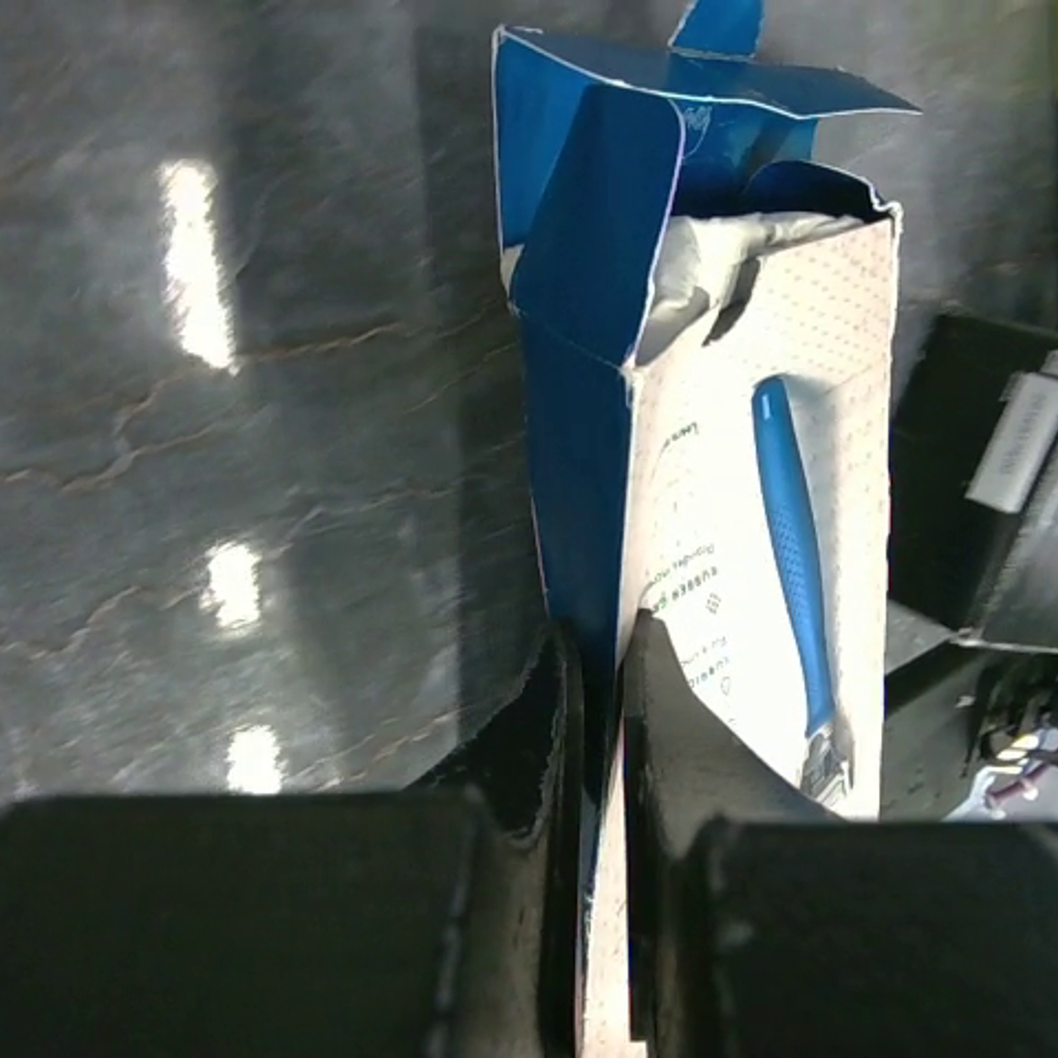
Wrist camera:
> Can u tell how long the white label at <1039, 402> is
The longest measurement of the white label at <1039, 402> is around 4.1 centimetres.
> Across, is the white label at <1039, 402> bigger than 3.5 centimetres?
No
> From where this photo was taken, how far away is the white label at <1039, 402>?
From the lens, the white label at <1039, 402> is about 25.2 centimetres away.
